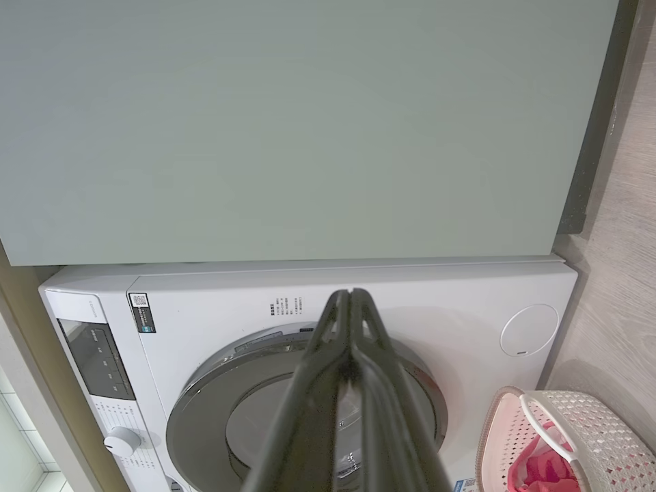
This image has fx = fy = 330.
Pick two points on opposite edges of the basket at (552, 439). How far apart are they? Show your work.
Actual size ≈ 26.2 cm
Opposite edges: (480, 439), (639, 439)
Apparent size = 639 − 480 = 159 px
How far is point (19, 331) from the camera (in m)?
0.480
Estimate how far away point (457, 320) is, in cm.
57.0
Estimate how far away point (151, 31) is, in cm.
35.9
